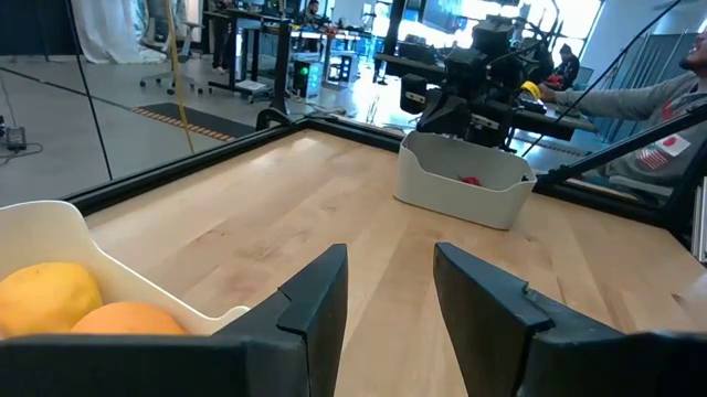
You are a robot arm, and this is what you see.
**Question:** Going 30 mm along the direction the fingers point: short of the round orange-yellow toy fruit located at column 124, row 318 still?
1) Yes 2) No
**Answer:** 1) Yes

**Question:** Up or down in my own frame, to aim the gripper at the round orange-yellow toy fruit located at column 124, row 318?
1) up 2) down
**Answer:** 2) down

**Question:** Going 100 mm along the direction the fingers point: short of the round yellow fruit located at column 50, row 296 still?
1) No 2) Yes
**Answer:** 1) No

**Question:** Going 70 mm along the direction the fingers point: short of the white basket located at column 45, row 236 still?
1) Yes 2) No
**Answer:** 1) Yes

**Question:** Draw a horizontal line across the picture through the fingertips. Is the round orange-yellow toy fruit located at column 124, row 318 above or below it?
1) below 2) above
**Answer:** 1) below

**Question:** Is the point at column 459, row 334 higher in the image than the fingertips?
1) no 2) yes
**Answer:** 1) no

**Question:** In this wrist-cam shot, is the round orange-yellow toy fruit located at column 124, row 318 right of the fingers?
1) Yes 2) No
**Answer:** 2) No

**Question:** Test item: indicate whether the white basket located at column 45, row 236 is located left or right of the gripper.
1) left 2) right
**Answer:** 1) left

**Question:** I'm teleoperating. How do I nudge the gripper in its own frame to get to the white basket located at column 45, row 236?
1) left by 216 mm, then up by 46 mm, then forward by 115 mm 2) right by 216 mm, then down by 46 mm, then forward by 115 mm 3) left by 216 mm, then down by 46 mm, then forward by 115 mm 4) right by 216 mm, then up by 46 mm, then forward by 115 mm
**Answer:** 3) left by 216 mm, then down by 46 mm, then forward by 115 mm

